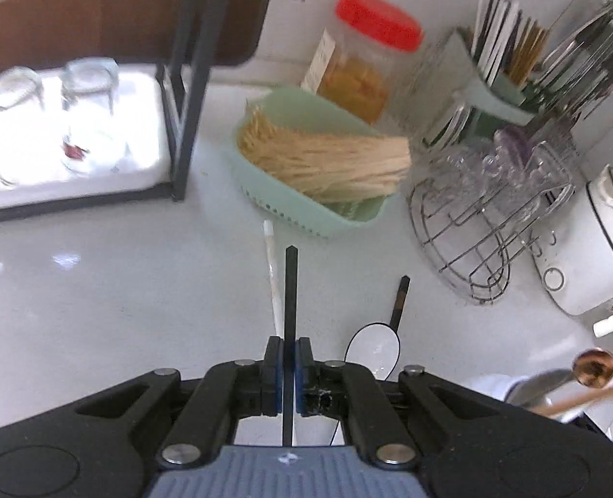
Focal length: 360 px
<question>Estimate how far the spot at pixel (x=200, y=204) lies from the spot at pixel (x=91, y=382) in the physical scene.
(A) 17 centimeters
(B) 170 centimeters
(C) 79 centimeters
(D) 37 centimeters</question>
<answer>(A) 17 centimeters</answer>
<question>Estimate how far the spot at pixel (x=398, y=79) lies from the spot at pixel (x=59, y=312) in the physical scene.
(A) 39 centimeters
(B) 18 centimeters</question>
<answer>(A) 39 centimeters</answer>
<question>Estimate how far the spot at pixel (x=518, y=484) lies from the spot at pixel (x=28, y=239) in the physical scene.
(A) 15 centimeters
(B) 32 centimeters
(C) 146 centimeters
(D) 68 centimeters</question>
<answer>(B) 32 centimeters</answer>
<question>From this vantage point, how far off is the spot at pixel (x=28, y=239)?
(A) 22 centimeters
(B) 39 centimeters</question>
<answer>(A) 22 centimeters</answer>
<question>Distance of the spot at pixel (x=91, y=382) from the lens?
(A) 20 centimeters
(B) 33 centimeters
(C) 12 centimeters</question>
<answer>(A) 20 centimeters</answer>
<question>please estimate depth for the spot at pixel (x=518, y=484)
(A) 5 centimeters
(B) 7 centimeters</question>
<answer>(A) 5 centimeters</answer>
